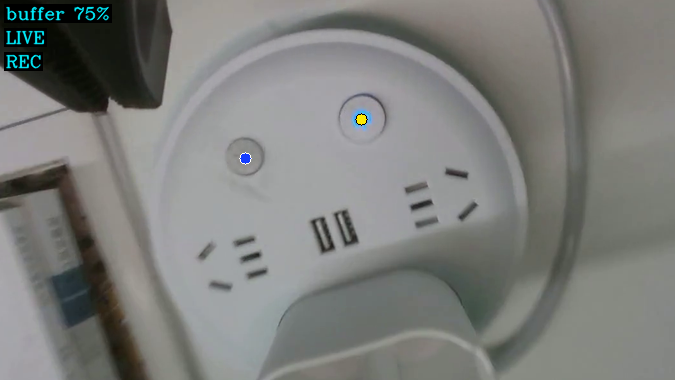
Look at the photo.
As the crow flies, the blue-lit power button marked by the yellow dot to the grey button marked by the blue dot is 0.044m.
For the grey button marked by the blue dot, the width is 0.014m.
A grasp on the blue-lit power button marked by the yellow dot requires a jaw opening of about 0.016m.
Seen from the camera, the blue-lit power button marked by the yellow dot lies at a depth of 0.199m.
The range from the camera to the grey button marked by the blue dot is 0.206m.
